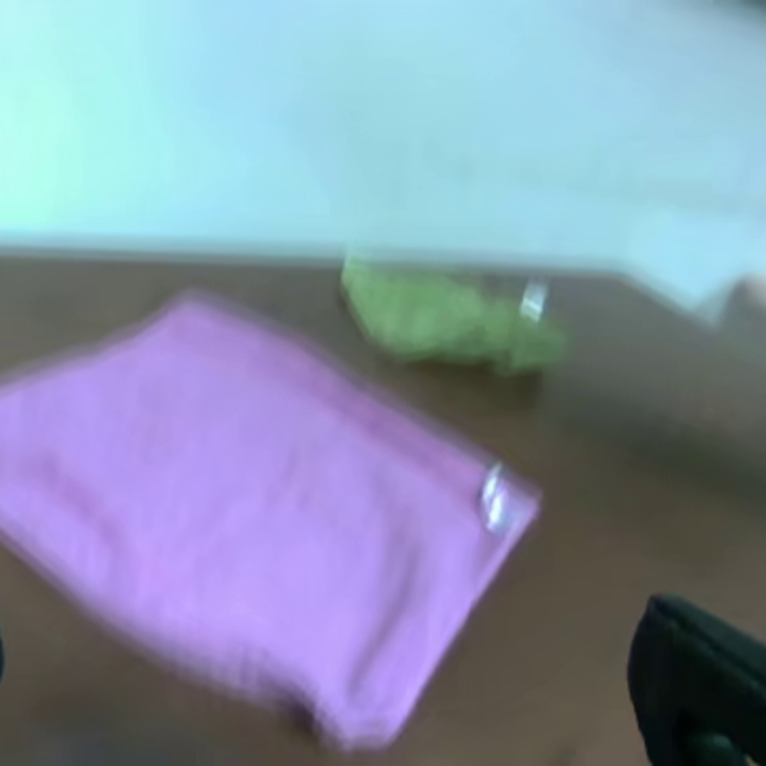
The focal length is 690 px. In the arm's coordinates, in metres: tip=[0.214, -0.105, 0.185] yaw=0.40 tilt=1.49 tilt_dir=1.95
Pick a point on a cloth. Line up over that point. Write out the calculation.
Cloth: pixel (277, 530)
Where the gripper would land: below the picture
Offset right in the picture ~ 0.035 m
Offset up in the picture ~ 0.229 m
Picture right, in the arm's axes = (cos(yaw), sin(yaw)) = (cos(0.40), sin(0.40)) = (0.921, 0.389)
Picture up, in the arm's axes = (-sin(yaw), cos(yaw)) = (-0.389, 0.921)
Move = offset right * picture right + offset up * picture up = 0.035 * (0.921, 0.389) + 0.229 * (-0.389, 0.921) = (-0.057, 0.225) m
New position = tip + move = (0.214, -0.105) + (-0.057, 0.225) = (0.157, 0.120) m
Length of the move = sqrt((-0.057)**2 + 0.225**2) = 0.232 m
Lined up before moving (within 0.02 m)? 0.232 >= 0.02, so no
